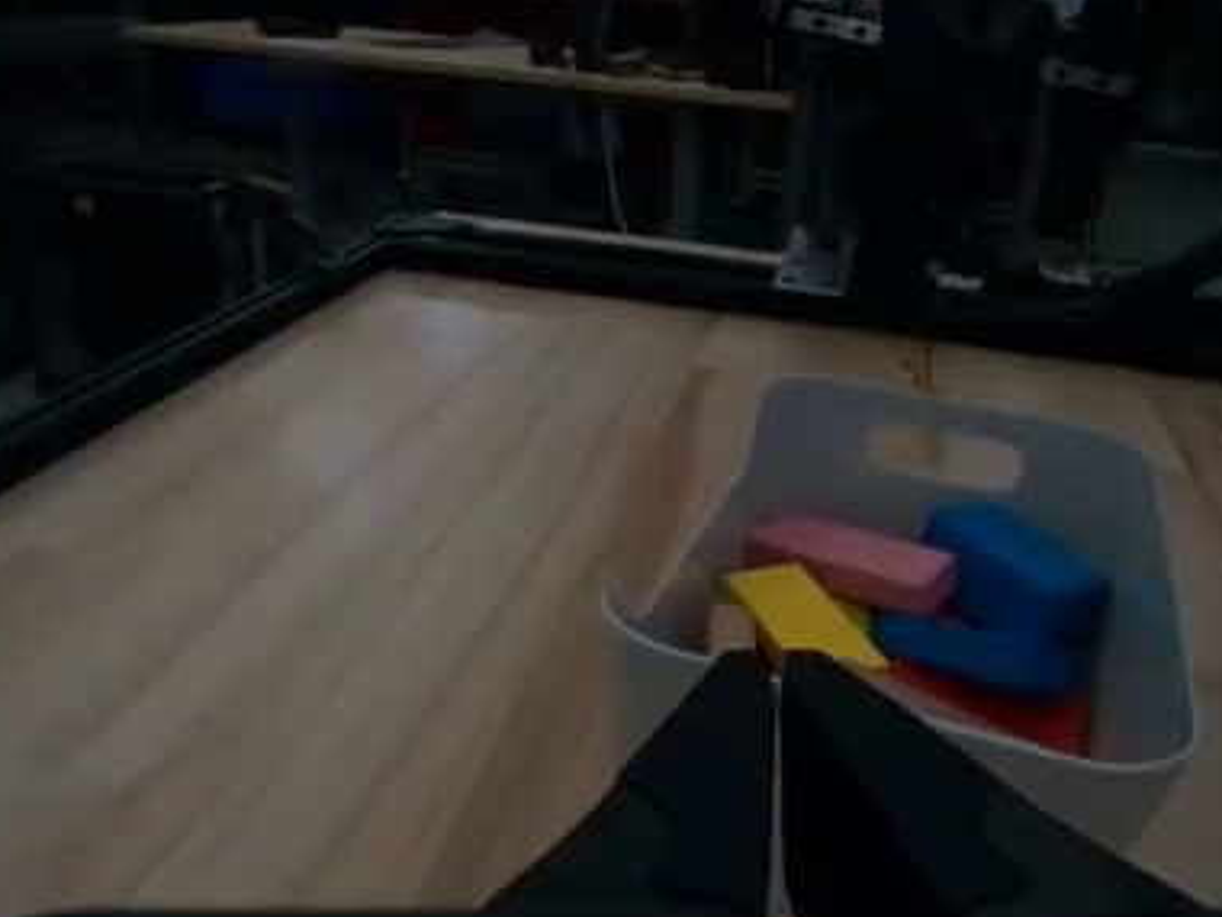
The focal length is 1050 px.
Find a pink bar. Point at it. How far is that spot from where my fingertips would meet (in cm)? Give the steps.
Where the fingertips would meet: at (782, 707), depth ≈ 11.0 cm
Pink bar: at (889, 574), depth ≈ 35.2 cm
Forward = object depth − fingertip depth = 35.2 − 11.0 = 24.2 cm
Right of the fingertips ≈ 5.8 cm
Down from the fingertips ≈ -0.2 cm
Straight-line distance = √(forward² + right² + down²) = √(24.2² + 5.8² + (-0.2)²) = 24.9 cm
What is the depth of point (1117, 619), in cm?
33.7
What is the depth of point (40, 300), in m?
2.437
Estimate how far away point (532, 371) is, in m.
0.601
